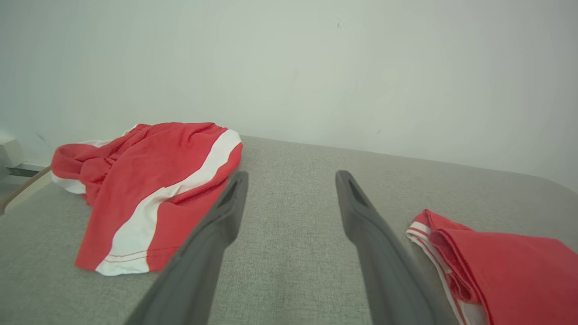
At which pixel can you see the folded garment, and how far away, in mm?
[505,266], 195 mm

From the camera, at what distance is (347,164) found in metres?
0.389

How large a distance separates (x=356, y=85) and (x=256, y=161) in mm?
391

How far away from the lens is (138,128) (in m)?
0.345

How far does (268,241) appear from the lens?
0.227 meters

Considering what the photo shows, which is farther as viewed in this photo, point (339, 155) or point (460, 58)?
point (460, 58)

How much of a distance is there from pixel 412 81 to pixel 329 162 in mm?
388

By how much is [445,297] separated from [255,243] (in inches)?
7.46

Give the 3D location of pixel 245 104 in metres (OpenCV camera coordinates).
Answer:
(-0.125, -0.194, 0.608)

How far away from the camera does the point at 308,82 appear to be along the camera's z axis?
1.900ft

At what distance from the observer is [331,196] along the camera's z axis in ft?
0.983

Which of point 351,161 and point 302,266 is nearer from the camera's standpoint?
point 302,266

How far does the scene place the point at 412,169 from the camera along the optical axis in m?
0.416

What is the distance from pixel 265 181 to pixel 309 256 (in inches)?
5.05

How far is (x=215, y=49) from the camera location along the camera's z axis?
0.541 m

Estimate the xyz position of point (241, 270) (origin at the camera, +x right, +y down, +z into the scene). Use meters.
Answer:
(-0.045, 0.090, 0.198)

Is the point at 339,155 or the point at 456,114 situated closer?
the point at 339,155

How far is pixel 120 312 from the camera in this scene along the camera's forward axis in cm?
16.1
